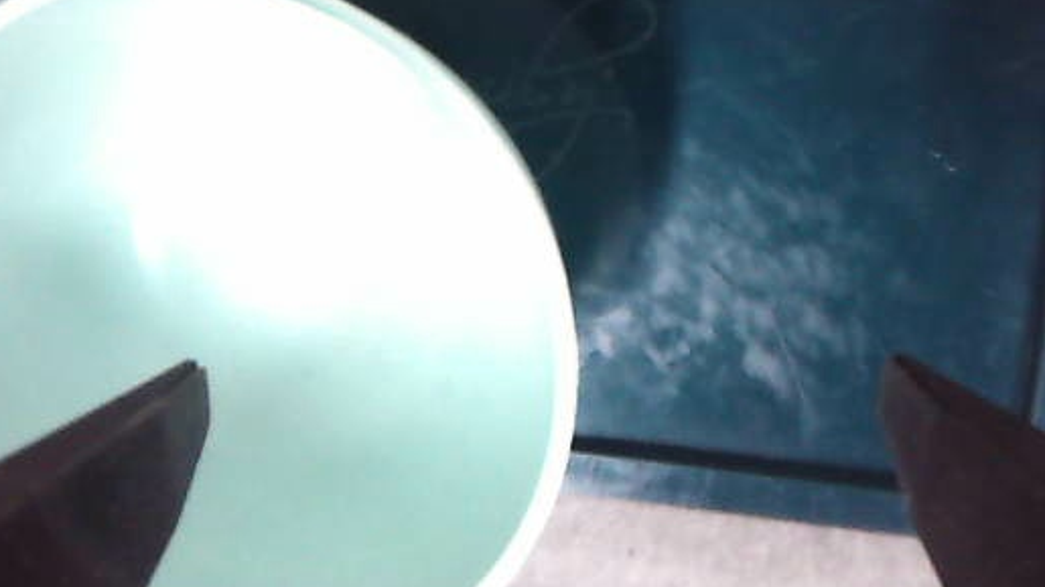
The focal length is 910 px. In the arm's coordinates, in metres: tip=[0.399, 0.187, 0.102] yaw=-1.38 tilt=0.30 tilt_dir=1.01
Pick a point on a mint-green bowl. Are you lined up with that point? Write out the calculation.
Mint-green bowl: pixel (155, 161)
Going straight down, the gripper lands at: (565, 359)
Offset right in the image ≈ -0.088 m
Offset up in the image ≈ 0.020 m
Image right, in the arm's axes = (cos(yaw), sin(yaw)) = (cos(-1.38), sin(-1.38)) = (0.190, -0.982)
Image up, in the arm's axes = (-sin(yaw), cos(yaw)) = (0.982, 0.190)
Move = offset right × image right + offset up × image up = -0.088 × (0.190, -0.982) + 0.020 × (0.982, 0.190) = (0.003, 0.090) m
New position = tip + move = (0.399, 0.187) + (0.003, 0.090) = (0.402, 0.277) m
Length of the move = √(0.003² + 0.090²) = 0.090 m
Lined up (within 0.02 m)? 0.090 ≥ 0.02, so no
